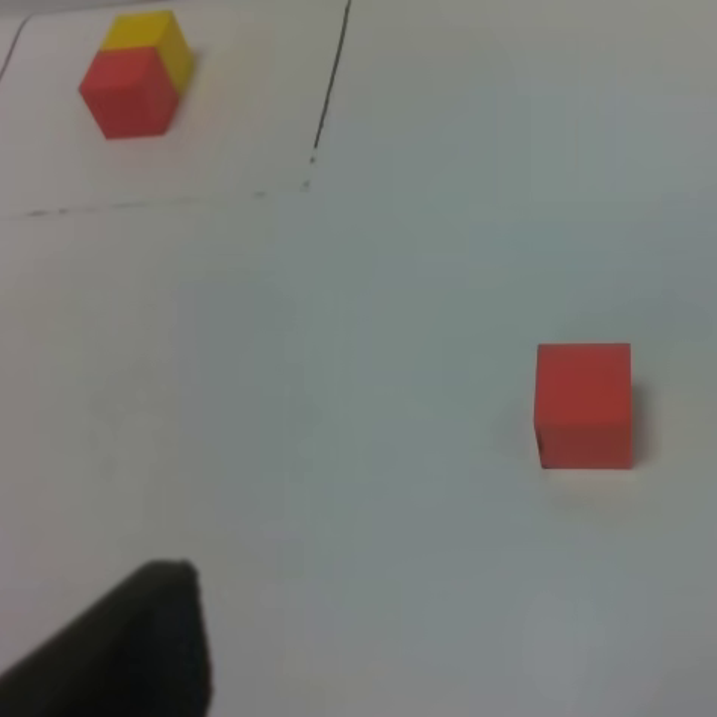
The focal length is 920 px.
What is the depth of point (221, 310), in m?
0.490
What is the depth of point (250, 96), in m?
0.608
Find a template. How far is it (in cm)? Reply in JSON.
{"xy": [133, 77], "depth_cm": 56.7}
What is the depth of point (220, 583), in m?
0.390
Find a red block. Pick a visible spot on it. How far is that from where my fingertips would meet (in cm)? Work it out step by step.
Where the fingertips would meet: at (491, 592), depth ≈ 12.0 cm
Red block: at (586, 404), depth ≈ 37.7 cm
Ahead = object depth - fingertip depth = 37.7 - 12.0 = 25.7 cm
Right of the fingertips ≈ 4.4 cm
Down from the fingertips ≈ -1.3 cm
Total distance = √(ahead² + right² + down²) = √(25.7² + 4.4² + (-1.3)²) = 26.1 cm
